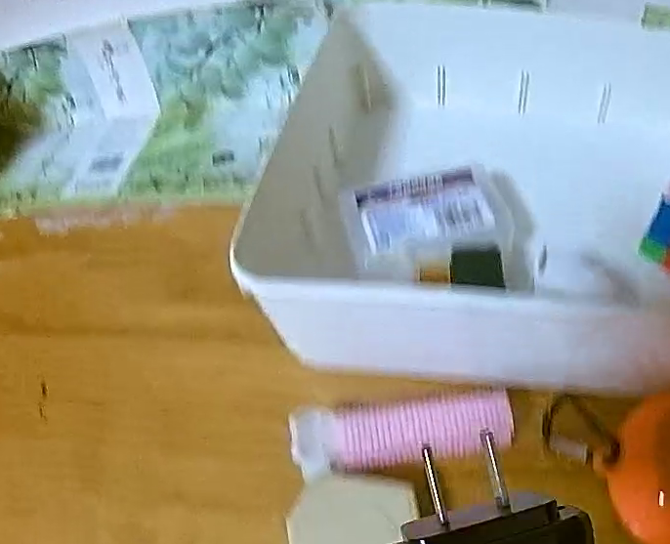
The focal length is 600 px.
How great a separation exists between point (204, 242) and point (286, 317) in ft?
0.46

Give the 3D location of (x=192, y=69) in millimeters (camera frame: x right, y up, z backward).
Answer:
(-115, 162, -448)

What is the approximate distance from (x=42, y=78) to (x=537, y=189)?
0.42 m

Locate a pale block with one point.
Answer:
(348, 522)

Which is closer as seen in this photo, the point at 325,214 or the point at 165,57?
the point at 325,214

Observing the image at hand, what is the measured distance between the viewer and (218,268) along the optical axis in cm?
36.8

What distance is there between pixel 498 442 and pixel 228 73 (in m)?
0.34

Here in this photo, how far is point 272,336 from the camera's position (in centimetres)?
33.0

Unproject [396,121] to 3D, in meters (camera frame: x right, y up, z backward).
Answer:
(0.040, 0.109, -0.422)

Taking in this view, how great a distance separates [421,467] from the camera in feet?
0.89

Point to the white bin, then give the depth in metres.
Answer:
(538,351), 0.249 metres

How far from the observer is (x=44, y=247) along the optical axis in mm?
415

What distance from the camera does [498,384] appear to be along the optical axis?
28.7 cm

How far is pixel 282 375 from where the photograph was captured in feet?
1.03

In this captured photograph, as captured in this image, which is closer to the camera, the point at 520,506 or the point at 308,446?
the point at 520,506

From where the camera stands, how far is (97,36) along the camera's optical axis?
16.83 inches

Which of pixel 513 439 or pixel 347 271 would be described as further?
pixel 347 271

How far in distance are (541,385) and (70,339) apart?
0.929ft

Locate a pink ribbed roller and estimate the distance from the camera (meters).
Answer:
[421, 429], 0.260 meters

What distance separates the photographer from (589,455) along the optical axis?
0.849ft
